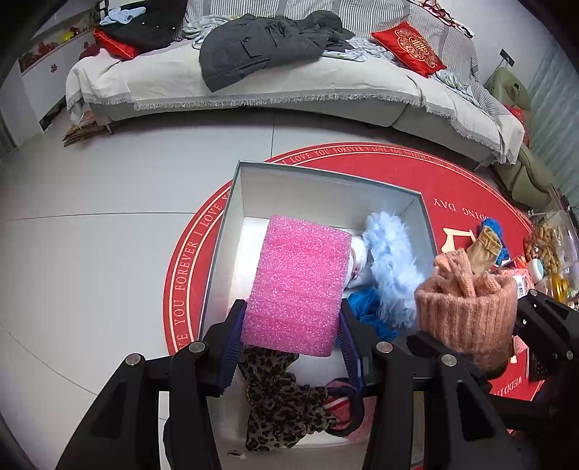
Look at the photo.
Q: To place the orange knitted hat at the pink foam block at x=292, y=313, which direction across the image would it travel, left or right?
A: left
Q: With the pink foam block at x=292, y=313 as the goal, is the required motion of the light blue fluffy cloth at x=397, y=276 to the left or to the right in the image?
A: left
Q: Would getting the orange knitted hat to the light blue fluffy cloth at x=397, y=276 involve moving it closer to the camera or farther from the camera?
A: farther
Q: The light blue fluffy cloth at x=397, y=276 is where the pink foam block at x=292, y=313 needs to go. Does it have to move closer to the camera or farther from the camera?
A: farther
